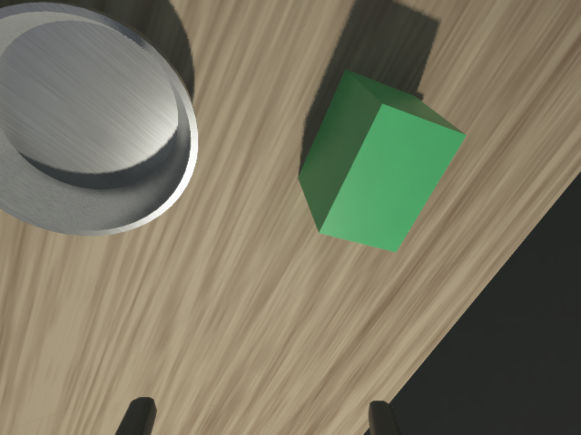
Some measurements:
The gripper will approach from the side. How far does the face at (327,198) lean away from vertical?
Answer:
0°
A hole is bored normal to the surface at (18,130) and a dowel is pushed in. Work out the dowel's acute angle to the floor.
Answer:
90°
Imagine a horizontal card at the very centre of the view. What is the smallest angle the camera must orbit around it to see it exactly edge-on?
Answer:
57°
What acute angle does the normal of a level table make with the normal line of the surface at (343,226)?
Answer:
0°
